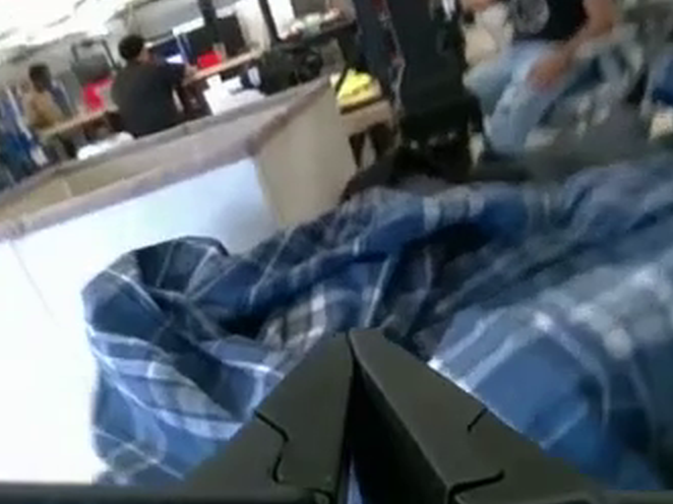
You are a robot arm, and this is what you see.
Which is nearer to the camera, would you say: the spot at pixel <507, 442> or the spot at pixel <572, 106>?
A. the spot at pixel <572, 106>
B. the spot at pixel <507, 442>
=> B. the spot at pixel <507, 442>
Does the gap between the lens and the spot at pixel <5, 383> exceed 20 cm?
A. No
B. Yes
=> B. Yes
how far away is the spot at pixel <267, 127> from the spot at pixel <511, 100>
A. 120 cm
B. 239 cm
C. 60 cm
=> B. 239 cm
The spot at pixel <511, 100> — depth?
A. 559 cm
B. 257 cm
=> B. 257 cm
